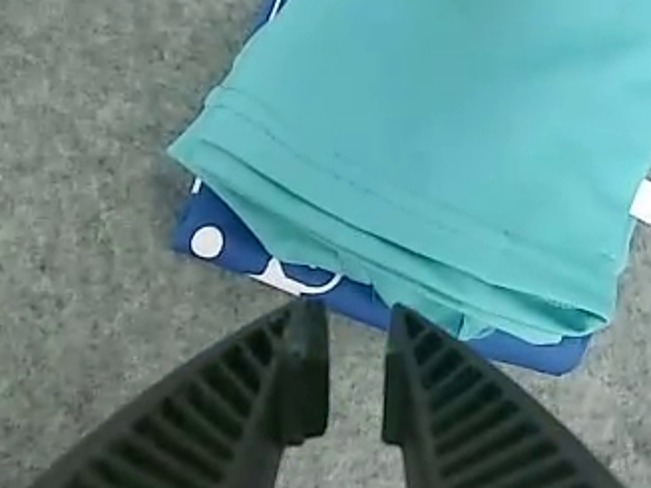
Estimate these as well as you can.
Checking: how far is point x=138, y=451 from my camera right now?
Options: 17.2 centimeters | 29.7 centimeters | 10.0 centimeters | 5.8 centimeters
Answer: 10.0 centimeters
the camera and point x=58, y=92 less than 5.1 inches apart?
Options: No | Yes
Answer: No
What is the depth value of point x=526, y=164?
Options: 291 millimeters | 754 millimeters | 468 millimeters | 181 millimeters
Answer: 291 millimeters
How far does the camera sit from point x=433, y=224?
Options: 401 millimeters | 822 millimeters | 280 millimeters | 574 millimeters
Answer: 280 millimeters
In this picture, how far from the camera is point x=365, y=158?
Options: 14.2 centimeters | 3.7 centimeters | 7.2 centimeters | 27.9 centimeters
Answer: 27.9 centimeters
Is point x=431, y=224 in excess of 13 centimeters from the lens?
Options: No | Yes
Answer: Yes
